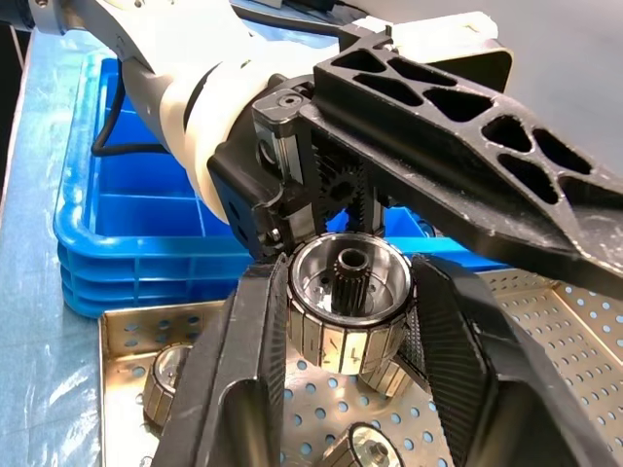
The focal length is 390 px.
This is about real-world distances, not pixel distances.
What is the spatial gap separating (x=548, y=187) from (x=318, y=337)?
0.056 metres

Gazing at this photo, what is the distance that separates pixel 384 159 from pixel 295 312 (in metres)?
0.042

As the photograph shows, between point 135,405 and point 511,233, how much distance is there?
0.189 meters

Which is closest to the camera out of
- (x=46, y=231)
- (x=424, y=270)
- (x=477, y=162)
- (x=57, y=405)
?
(x=477, y=162)

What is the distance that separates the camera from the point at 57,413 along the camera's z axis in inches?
6.70

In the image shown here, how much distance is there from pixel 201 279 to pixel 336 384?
0.102m

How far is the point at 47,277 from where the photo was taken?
8.40 inches

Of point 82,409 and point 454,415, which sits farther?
point 82,409

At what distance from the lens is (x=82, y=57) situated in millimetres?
411

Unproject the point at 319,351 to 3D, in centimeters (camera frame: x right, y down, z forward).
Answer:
(0.3, 2.9, 9.4)

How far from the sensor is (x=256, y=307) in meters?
0.069

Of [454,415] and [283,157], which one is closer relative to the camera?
[454,415]

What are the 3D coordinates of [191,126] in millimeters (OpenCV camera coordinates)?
(-35, -32, 115)

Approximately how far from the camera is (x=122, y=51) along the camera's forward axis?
5.88 inches

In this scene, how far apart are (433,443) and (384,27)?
0.217 m

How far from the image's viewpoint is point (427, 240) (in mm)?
260

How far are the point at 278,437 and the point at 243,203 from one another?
0.191 feet

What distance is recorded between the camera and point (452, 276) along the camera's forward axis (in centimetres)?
7.6

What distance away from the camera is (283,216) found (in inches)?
4.08

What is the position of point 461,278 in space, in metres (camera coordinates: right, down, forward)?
(0.030, 0.009, 0.075)

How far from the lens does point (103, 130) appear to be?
194mm

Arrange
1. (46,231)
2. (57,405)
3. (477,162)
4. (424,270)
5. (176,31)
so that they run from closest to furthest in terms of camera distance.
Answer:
(477,162) → (424,270) → (176,31) → (57,405) → (46,231)

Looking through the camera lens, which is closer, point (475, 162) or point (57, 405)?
point (475, 162)
